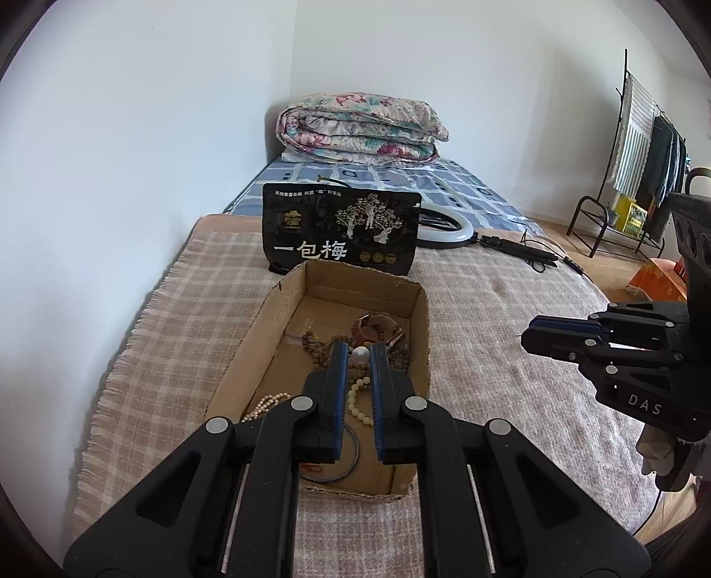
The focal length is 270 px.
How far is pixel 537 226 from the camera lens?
79.5 cm

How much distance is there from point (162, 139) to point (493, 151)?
183.4cm

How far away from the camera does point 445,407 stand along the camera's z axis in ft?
0.878

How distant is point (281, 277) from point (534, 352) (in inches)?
14.51

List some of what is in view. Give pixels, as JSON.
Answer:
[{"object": "clothes rack", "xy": [639, 146]}]

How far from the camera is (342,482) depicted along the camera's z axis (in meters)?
0.193

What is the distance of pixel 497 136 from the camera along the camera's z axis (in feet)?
4.784

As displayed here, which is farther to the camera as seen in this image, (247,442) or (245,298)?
(245,298)

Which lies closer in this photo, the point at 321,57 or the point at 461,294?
the point at 461,294

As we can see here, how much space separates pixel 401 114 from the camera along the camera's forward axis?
969mm

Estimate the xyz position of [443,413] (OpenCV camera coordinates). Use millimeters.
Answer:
(26, 40, 73)

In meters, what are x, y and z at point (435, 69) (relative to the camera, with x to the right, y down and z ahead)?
(0.464, -1.236, 1.210)

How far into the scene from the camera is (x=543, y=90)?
121.0 cm

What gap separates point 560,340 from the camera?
128mm

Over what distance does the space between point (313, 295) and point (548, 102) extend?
6.858ft

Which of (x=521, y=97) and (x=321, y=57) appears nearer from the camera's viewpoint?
(x=321, y=57)

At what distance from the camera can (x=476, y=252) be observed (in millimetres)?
555

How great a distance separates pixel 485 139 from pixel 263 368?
1827 millimetres
